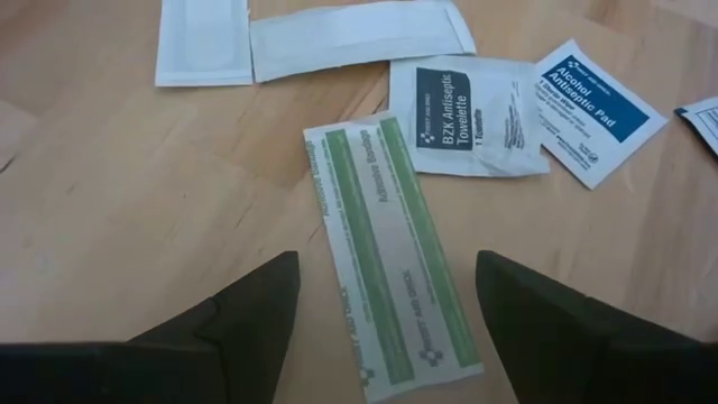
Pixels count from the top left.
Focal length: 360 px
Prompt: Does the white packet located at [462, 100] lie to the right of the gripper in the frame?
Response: yes

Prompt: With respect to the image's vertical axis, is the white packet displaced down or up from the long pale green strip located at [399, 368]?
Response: up

